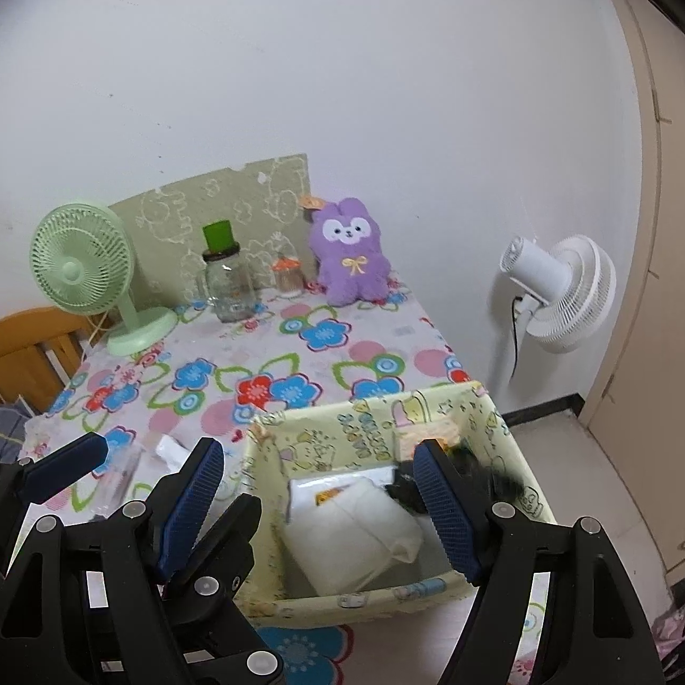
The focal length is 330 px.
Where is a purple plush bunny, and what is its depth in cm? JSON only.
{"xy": [345, 234], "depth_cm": 56.7}
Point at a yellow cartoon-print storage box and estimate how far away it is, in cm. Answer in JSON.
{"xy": [289, 444], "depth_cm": 26.6}
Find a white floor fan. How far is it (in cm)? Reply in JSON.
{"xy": [568, 284], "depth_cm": 53.0}
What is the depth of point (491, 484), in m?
0.209
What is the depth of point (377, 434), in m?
0.265
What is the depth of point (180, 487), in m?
0.083
